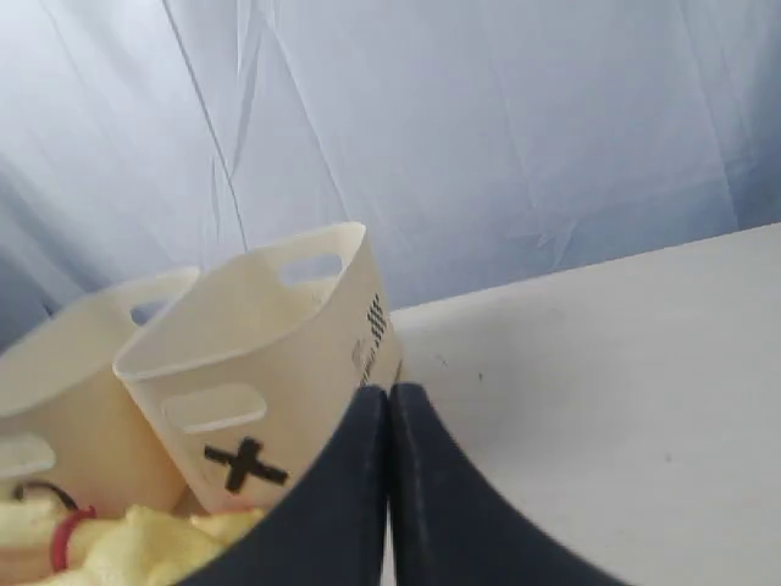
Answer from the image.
For the fingers to line up with the long-necked rubber chicken, the hand should shift 23.1 centimeters to the left.
The gripper's remaining advance to be level with the long-necked rubber chicken is 23.1 centimeters.
According to the wrist camera, the long-necked rubber chicken sits relative to the claw's center line at 25.8 centimeters down.
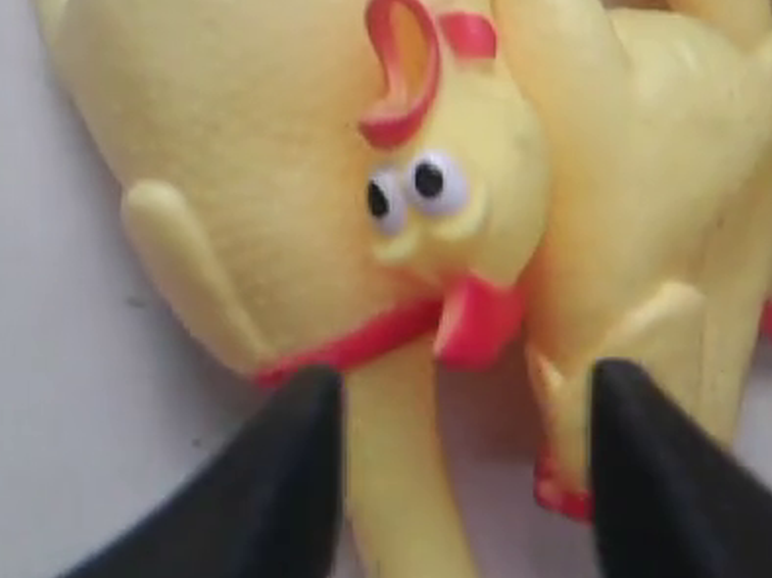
For the fingers to line up with the whole rubber chicken at (x=202, y=0), the hand should shift 5.2 centimeters to the left.
The gripper's remaining advance to be level with the whole rubber chicken at (x=202, y=0) is 9.6 centimeters.
According to the wrist camera, the whole rubber chicken at (x=202, y=0) sits relative to the claw's center line at 3.6 centimeters up.
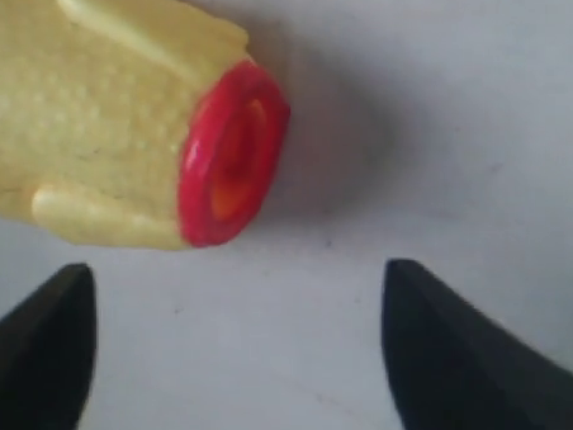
For the fingers to line up with the whole rubber chicken at (x=22, y=83), the hand should shift 5.0 centimeters to the left.
The gripper's remaining advance to be level with the whole rubber chicken at (x=22, y=83) is 4.2 centimeters.
According to the wrist camera, the whole rubber chicken at (x=22, y=83) sits relative to the claw's center line at 3.3 centimeters up.
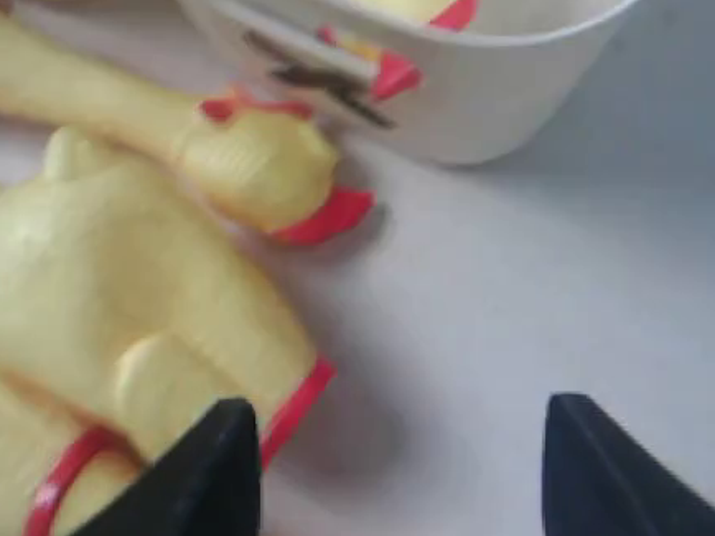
For the fingers to line up with the whole rubber chicken at (x=94, y=287), the hand should shift 9.0 centimeters to the left.
The gripper's remaining advance to be level with the long-necked rubber chicken at (x=256, y=155) is 18.9 centimeters.
